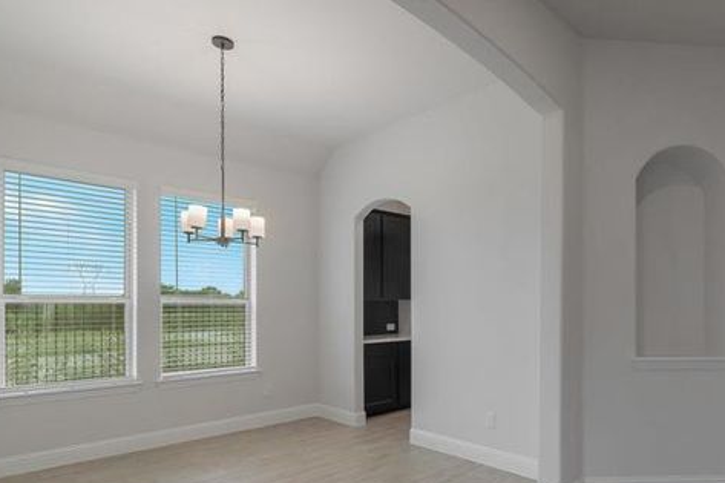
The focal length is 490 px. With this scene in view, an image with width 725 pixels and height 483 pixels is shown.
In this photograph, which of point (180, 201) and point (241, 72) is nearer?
point (241, 72)

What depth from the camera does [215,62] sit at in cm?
407

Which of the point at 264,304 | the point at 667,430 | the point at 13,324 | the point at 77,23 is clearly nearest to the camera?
the point at 667,430

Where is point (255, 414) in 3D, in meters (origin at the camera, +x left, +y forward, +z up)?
(1.04, 5.40, -1.86)

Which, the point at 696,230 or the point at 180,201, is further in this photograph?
the point at 180,201

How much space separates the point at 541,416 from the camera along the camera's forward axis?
2.85 meters

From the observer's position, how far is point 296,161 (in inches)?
228

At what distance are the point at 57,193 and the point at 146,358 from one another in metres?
1.54

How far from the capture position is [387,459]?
3.99 meters

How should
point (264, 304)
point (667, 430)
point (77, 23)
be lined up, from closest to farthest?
point (667, 430) < point (77, 23) < point (264, 304)

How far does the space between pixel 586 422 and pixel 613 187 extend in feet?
5.07

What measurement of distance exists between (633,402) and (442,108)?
116 inches

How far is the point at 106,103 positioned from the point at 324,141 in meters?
1.84

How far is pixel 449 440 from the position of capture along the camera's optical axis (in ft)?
13.2

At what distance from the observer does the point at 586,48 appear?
3.15 meters

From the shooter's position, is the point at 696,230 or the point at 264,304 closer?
the point at 696,230

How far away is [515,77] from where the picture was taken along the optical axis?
2.71m

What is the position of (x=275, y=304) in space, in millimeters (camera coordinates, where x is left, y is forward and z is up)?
(845, 5695, -729)

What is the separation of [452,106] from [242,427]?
3.79 meters

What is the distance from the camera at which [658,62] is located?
3.03m

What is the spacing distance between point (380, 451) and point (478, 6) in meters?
3.47

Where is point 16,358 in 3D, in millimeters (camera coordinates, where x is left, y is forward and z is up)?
(2617, 4581, -983)

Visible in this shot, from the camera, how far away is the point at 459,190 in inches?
167
